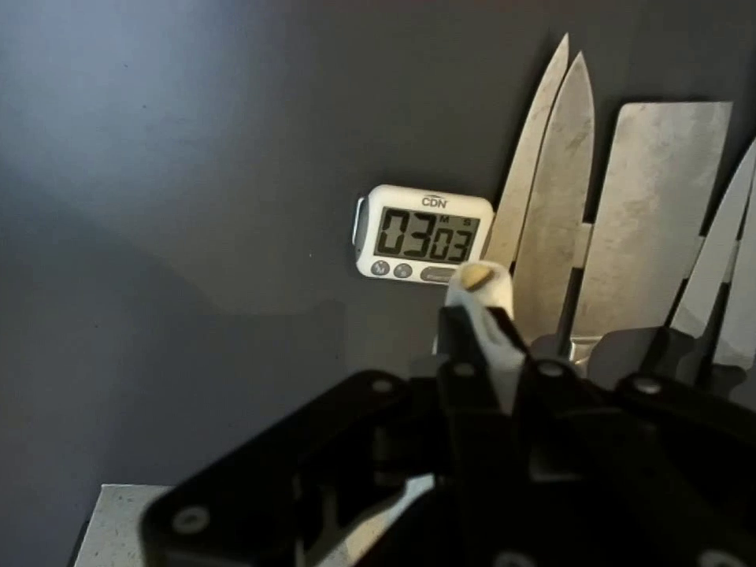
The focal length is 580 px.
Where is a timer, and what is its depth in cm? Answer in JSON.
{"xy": [421, 229], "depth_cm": 36.1}
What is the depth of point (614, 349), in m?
0.45
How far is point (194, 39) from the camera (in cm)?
31.6
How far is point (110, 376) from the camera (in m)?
0.42
